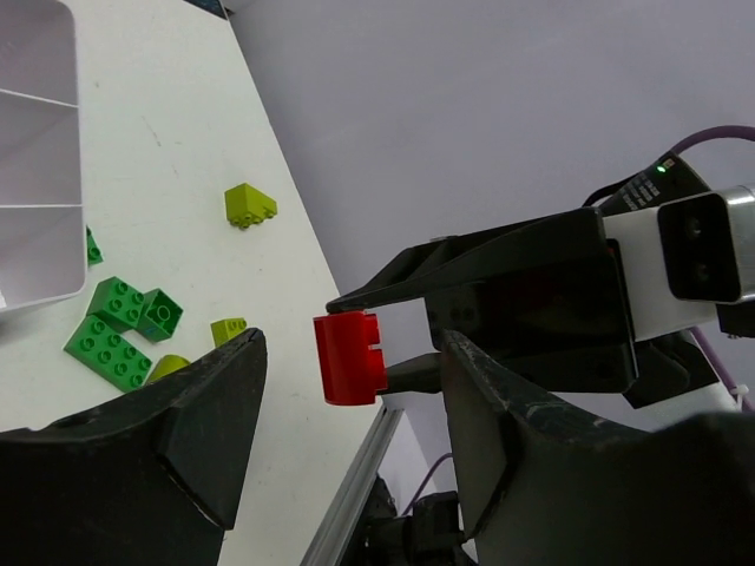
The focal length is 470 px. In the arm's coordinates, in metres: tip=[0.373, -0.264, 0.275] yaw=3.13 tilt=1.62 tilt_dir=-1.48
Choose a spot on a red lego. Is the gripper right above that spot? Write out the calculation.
Red lego: at (352, 366)
Where the gripper would land: left of the image
Error right in the image ≈ 0.012 m
Error up in the image ≈ 0.000 m
Image right, in the arm's axes = (cos(yaw), sin(yaw)) = (cos(3.13), sin(3.13)) = (-1.000, 0.012)
Image up, in the arm's axes = (-sin(yaw), cos(yaw)) = (-0.012, -1.000)
Move = error right * image right + error up * image up = 0.012 * (-1.000, 0.012) + 0.000 * (-0.012, -1.000) = (-0.012, 0.000) m
Goal = tip + move = (0.373, -0.264) + (-0.012, 0.000) = (0.361, -0.264) m
Distance to move = sqrt((-0.012)^2 + 0.000^2) = 0.012 m
Lined up (within 0.02 m)? 0.012 < 0.02, so yes
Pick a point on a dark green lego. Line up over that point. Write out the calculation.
Dark green lego: at (96, 344)
Where the gripper would land: left of the image
Error right in the image ≈ 0.043 m
Error up in the image ≈ 0.117 m
Image right, in the arm's axes = (cos(yaw), sin(yaw)) = (cos(3.13), sin(3.13)) = (-1.000, 0.012)
Image up, in the arm's axes = (-sin(yaw), cos(yaw)) = (-0.012, -1.000)
Move = error right * image right + error up * image up = 0.043 * (-1.000, 0.012) + 0.117 * (-0.012, -1.000) = (-0.044, -0.116) m
Goal = tip + move = (0.373, -0.264) + (-0.044, -0.116) = (0.329, -0.380) m
Distance to move = sqrt((-0.044)^2 + (-0.116)^2) = 0.124 m
Lined up already (within 0.02 m)? 0.124 >= 0.02, so no
